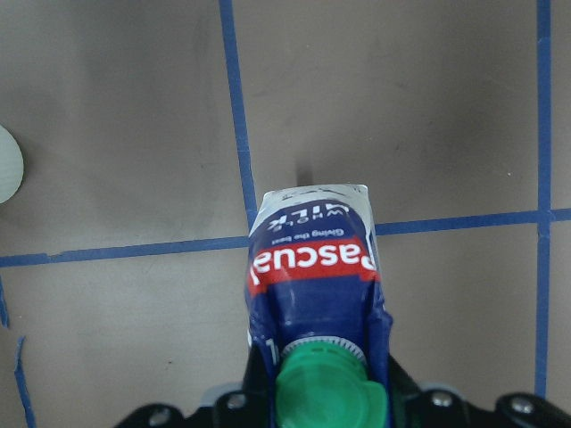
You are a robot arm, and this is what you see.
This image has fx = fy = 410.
Question: How far from the camera would you say point (x=196, y=123) is? In centimeters, please. Digits only.
Answer: 34.0

Question: Point (x=261, y=154) and point (x=196, y=123): distance? In centimeters, please. Digits only.
Answer: 5.9

Question: Need to know the nearer one: point (x=529, y=409) or point (x=168, y=64).
Answer: point (x=529, y=409)

Question: Tell me how far into the scene point (x=331, y=141) sits, measured from the camera. In centimeters, please. Digits only.
Answer: 33.5

